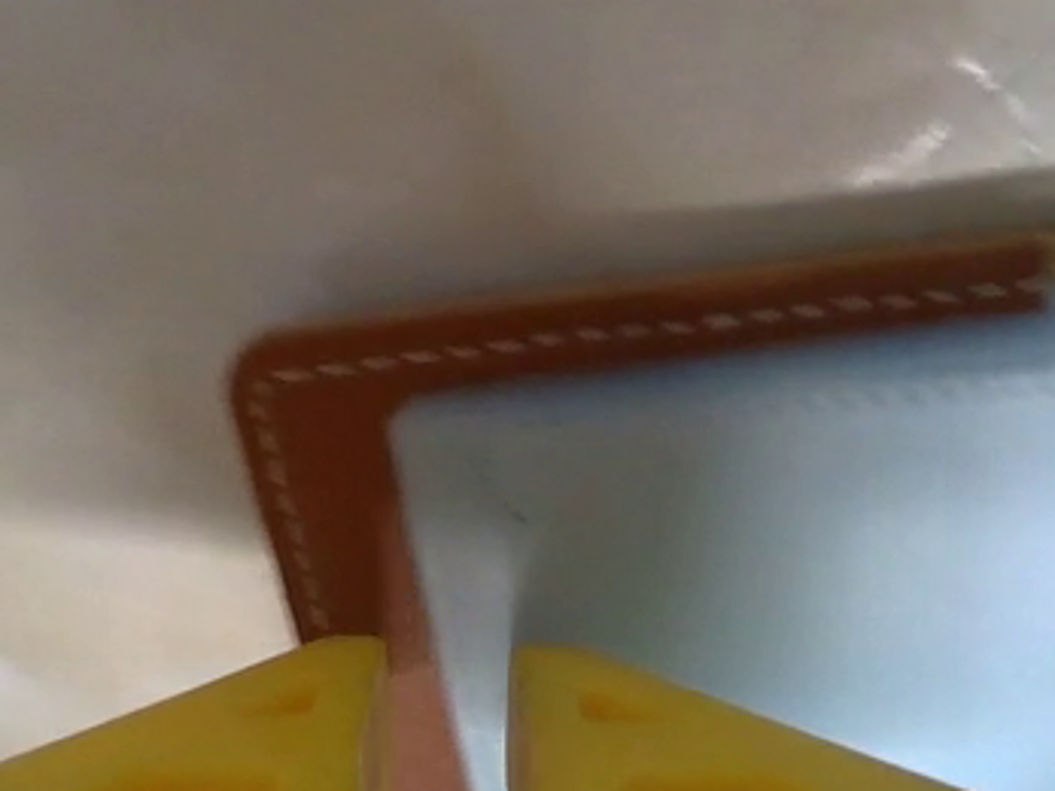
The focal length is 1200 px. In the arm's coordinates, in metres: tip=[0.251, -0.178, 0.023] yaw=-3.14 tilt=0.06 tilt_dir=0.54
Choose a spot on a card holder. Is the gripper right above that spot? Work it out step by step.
Card holder: pixel (643, 330)
Spot straight below the gripper: (453, 642)
Error right in the image ≈ 0.013 m
Error up in the image ≈ 0.028 m
Image right, in the arm's axes = (cos(yaw), sin(yaw)) = (cos(-3.14), sin(-3.14)) = (-1.000, -0.002)
Image up, in the arm's axes = (-sin(yaw), cos(yaw)) = (0.002, -1.000)
Move = error right × image right + error up × image up = 0.013 × (-1.000, -0.002) + 0.028 × (0.002, -1.000) = (-0.013, -0.028) m
Target = tip + move = (0.251, -0.178) + (-0.013, -0.028) = (0.238, -0.206) m
Length of the move = √((-0.013)² + (-0.028)²) = 0.031 m
Lined up (within 0.02 m)? 0.031 ≥ 0.02, so no
